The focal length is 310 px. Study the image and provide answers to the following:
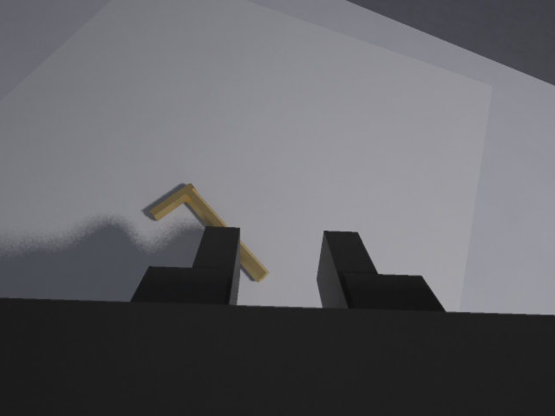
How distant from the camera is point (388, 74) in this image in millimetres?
245

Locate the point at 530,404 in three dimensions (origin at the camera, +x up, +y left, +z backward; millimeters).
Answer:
(-25, -32, -40)

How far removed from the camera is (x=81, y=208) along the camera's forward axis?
17.5cm

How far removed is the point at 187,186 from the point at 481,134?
0.209 meters

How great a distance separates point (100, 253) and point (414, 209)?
0.186m

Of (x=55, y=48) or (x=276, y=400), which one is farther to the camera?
(x=55, y=48)

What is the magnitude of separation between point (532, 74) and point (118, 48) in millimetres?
1685

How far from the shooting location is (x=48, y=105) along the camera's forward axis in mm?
202

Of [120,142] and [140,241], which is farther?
[120,142]

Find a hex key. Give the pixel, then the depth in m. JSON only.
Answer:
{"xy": [209, 219], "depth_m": 0.172}

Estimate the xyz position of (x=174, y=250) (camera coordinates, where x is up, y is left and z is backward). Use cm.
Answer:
(-2.4, 5.7, -17.0)

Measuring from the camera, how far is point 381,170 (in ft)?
0.677

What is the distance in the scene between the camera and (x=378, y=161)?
20.9 centimetres

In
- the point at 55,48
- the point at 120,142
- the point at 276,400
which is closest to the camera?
the point at 276,400

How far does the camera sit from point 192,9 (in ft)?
0.839

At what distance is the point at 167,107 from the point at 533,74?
1687mm

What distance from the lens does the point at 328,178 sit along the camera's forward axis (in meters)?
0.200

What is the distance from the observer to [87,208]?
175 mm
